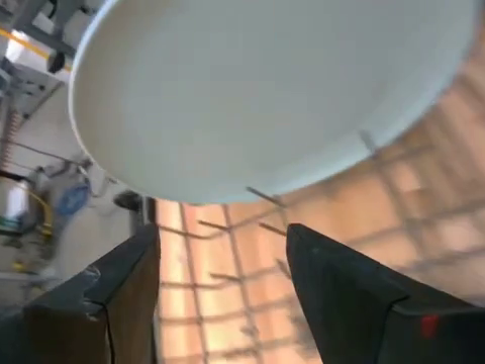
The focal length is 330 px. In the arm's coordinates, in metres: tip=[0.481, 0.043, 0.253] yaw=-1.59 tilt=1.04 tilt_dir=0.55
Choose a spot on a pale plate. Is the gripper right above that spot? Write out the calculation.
Pale plate: at (276, 91)
Going straight down, the gripper lands at: (409, 304)
Error right in the image ≈ -0.012 m
Error up in the image ≈ 0.128 m
Image right, in the arm's axes = (cos(yaw), sin(yaw)) = (cos(-1.59), sin(-1.59)) = (-0.019, -1.000)
Image up, in the arm's axes = (-sin(yaw), cos(yaw)) = (1.000, -0.019)
Move = error right × image right + error up × image up = -0.012 × (-0.019, -1.000) + 0.128 × (1.000, -0.019) = (0.128, 0.010) m
Target = tip + move = (0.481, 0.043) + (0.128, 0.010) = (0.609, 0.053) m
Length of the move = √(0.128² + 0.010²) = 0.128 m
Lined up (within 0.02 m)? 0.128 ≥ 0.02, so no
